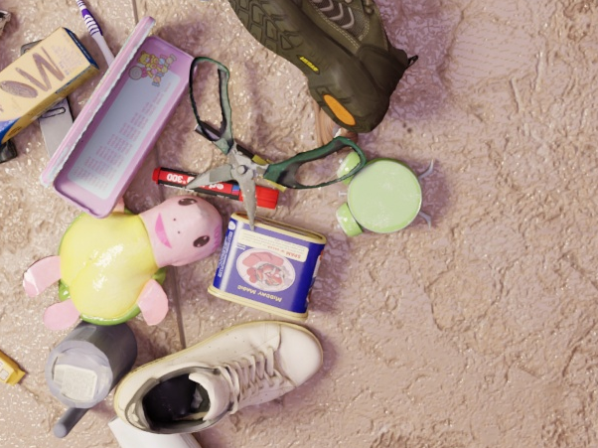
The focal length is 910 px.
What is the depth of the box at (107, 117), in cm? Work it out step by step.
Edge pixels: (170, 44), (70, 201)
True size parallel to the image plane ≈ 20.1 cm
Size in the image = √((170 − 70)² + (201 − 44)²) = 186 px
Depth = focal length × true size / size in the image = 910 × 20.1 / 186 = 98.3 cm
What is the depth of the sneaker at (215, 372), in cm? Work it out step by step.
Edge pixels: (120, 420), (314, 335)
True size parallel to the image plane ≈ 23.0 cm
Size in the image = √((314 − 120)² + (420 − 335)²) = 212 px
Depth = focal length × true size / size in the image = 910 × 23.0 / 212 = 98.7 cm
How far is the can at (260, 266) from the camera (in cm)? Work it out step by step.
Edge pixels: (220, 252), (314, 279)
True size parallel to the image plane ≈ 11.0 cm
Size in the image = √((314 − 220)² + (279 − 252)²) = 98 px
Depth = focal length × true size / size in the image = 910 × 11.0 / 98 = 102.1 cm
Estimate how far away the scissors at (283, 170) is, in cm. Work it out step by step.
Edge pixels: (190, 62), (365, 164)
True size parallel to the image plane ≈ 21.9 cm
Size in the image = √((365 − 190)² + (164 − 62)²) = 203 px
Depth = focal length × true size / size in the image = 910 × 21.9 / 203 = 98.2 cm
